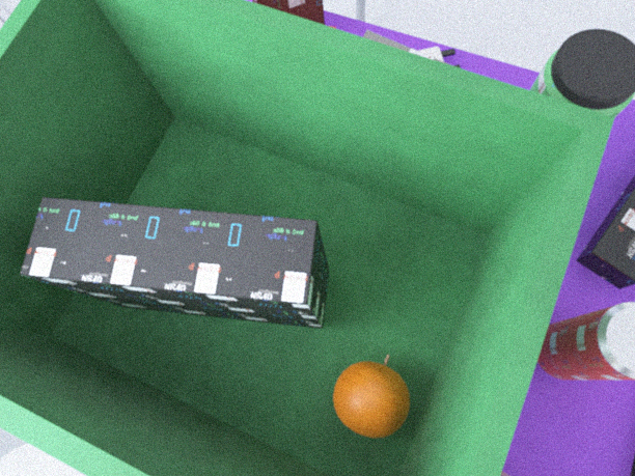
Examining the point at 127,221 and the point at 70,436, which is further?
the point at 127,221

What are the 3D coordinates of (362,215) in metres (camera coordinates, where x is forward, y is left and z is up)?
(0.506, -0.048, 0.024)

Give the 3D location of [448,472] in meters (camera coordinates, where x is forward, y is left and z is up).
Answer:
(0.272, -0.075, -0.134)

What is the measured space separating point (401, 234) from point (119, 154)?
0.982 ft

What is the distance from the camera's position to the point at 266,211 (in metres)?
0.515

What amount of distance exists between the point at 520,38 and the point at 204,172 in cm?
141.3

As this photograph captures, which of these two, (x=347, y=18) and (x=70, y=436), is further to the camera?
(x=347, y=18)

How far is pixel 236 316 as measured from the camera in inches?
17.97

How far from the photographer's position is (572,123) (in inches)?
11.15

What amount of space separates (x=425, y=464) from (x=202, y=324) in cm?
25.3

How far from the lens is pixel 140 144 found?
0.514 metres

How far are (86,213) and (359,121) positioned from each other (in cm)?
22.0

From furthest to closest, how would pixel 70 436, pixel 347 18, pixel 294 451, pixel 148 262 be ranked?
pixel 347 18 > pixel 294 451 > pixel 148 262 > pixel 70 436

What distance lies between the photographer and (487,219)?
45.3cm

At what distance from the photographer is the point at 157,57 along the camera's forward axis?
0.434 meters

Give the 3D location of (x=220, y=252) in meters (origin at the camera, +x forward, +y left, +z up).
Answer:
(0.336, 0.068, -0.010)

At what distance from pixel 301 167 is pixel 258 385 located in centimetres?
23.3

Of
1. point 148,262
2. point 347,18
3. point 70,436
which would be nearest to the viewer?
point 70,436

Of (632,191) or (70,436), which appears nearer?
(70,436)

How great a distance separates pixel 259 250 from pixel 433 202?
210 mm

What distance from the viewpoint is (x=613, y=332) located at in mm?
329

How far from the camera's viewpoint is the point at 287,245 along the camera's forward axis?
1.094 feet

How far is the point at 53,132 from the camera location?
1.303 feet
